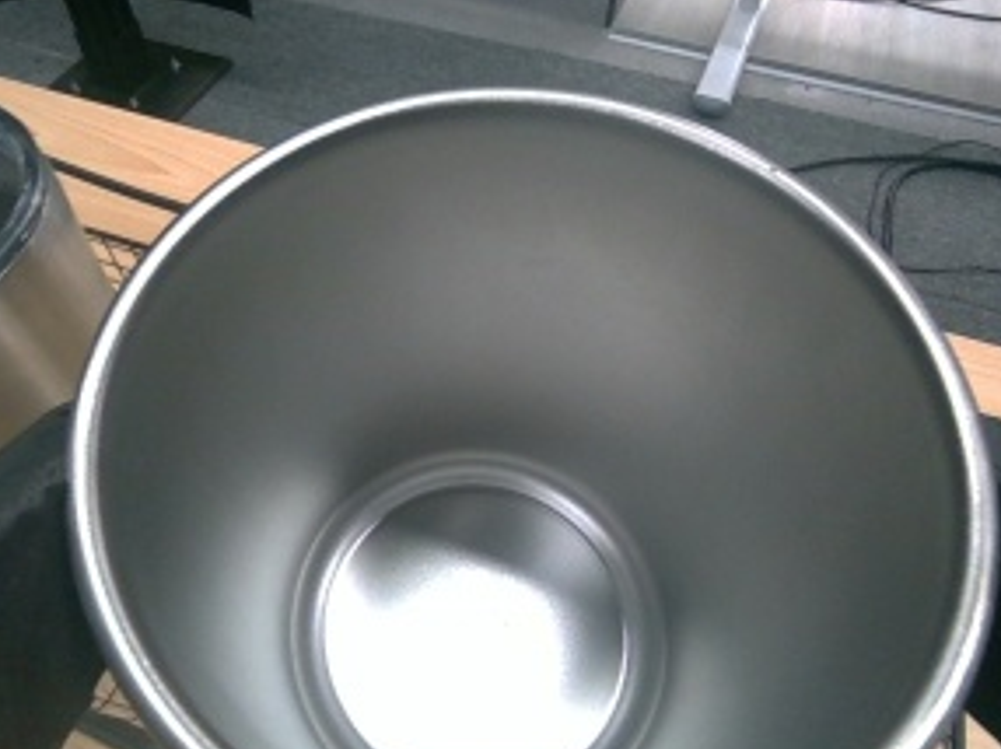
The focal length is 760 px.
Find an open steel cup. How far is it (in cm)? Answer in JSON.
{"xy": [533, 463], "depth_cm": 11.4}
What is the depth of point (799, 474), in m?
0.083
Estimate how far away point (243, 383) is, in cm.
8.7
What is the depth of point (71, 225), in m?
0.185
